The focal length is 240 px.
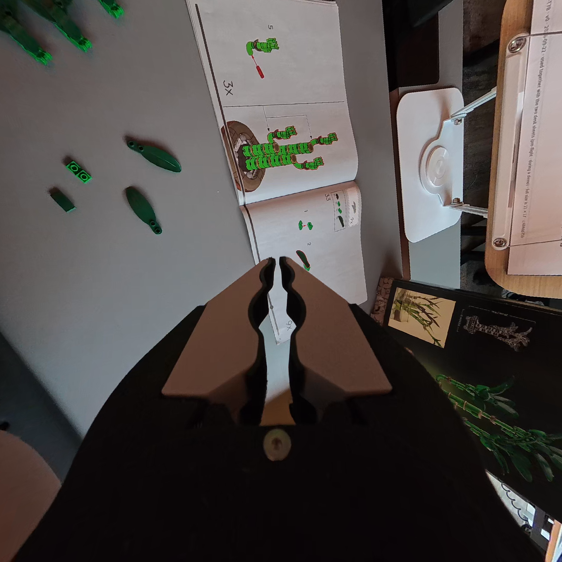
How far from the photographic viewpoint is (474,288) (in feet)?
6.438

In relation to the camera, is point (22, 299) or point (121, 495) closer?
point (121, 495)

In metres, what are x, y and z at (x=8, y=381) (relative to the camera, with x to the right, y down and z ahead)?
(-0.230, 0.085, 0.199)

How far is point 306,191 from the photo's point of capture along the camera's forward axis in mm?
310

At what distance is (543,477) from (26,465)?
1.553ft

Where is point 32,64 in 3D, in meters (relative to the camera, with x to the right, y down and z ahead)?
(-0.191, -0.166, 0.181)

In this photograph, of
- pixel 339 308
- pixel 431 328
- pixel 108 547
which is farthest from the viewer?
pixel 431 328

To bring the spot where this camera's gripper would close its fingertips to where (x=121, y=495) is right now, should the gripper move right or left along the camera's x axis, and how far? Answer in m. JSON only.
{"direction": "left", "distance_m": 0.028}

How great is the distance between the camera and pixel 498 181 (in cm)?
26.3

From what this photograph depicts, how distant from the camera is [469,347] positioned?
286 mm

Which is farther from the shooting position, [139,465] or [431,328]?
[431,328]

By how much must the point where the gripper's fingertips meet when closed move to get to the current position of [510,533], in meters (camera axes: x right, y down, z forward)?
(0.042, 0.058, -0.111)

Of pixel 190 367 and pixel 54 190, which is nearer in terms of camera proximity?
pixel 190 367

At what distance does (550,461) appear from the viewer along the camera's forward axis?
0.226 metres

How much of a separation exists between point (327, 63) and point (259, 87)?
0.099 metres

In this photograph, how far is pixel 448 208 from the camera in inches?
17.38

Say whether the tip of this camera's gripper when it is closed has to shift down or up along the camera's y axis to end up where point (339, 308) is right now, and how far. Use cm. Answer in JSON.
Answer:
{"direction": "down", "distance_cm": 2.4}

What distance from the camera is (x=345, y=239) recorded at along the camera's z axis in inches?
13.87

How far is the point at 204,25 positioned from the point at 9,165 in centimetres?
21.1

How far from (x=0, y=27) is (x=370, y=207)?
393 millimetres

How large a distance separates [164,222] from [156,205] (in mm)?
17

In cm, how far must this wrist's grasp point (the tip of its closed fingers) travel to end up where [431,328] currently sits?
28.1

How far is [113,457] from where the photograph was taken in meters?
0.052

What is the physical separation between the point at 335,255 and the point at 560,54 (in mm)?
276

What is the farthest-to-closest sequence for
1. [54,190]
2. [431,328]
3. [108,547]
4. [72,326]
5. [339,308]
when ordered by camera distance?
[431,328]
[72,326]
[54,190]
[339,308]
[108,547]

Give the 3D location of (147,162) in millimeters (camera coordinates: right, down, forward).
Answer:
(-128, -114, 226)

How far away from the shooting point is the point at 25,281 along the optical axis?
0.667 ft
